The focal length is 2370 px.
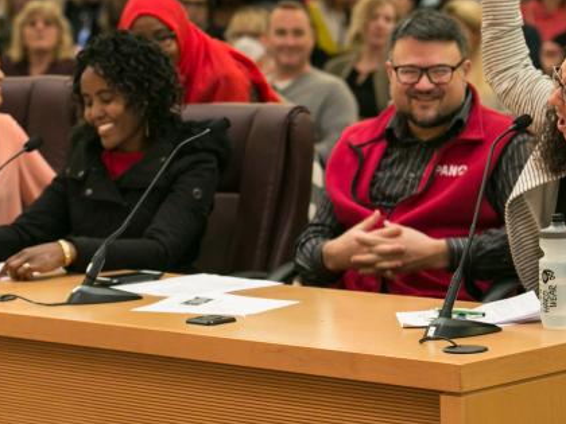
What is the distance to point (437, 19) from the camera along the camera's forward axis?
597 centimetres

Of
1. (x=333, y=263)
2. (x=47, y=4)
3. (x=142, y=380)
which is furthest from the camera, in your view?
(x=47, y=4)

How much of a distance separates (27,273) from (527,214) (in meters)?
1.22

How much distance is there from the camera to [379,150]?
5931 millimetres

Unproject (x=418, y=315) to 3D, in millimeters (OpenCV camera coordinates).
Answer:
(246, 188, 4298)

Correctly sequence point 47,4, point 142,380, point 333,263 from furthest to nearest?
point 47,4
point 333,263
point 142,380

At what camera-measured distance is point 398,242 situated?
547 centimetres

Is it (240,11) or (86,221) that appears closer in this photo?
(86,221)

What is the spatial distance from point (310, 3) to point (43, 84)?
5.59 meters

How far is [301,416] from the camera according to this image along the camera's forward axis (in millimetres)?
4016

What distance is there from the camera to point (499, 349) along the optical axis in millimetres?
3767

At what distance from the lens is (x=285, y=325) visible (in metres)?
4.29

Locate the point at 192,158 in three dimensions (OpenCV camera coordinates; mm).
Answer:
(-230, -136, 5988)

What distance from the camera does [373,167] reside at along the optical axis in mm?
5908

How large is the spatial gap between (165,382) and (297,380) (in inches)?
16.3

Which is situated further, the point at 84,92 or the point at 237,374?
the point at 84,92

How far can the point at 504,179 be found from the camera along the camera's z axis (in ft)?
18.3

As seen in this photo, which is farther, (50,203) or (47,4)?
(47,4)

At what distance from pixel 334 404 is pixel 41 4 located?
7198mm

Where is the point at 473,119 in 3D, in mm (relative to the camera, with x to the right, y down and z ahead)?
(467, -228, 5791)

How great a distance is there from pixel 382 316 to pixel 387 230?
1.14 m

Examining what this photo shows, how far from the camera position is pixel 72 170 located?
6.15 m

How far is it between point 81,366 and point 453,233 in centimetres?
145
